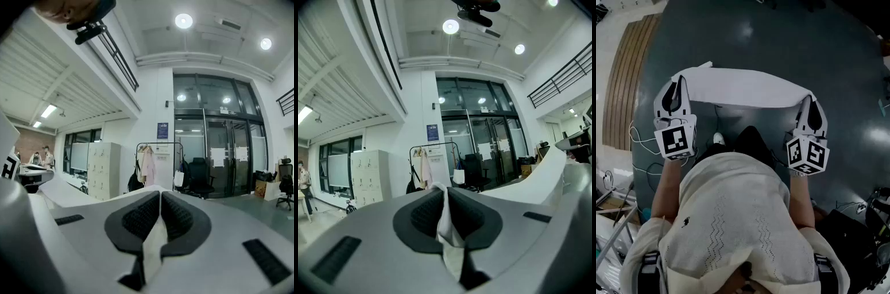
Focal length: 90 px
| the clothes rack seen at (147, 164) z-depth (meters) | 1.69 |
| depth to the surface at (144, 148) (meters) | 1.87 |
| the surface at (165, 86) depth value (meters) | 2.50 |
| farther object (the surface at (151, 183) | the surface at (165, 128)) | surface at (165, 128) |
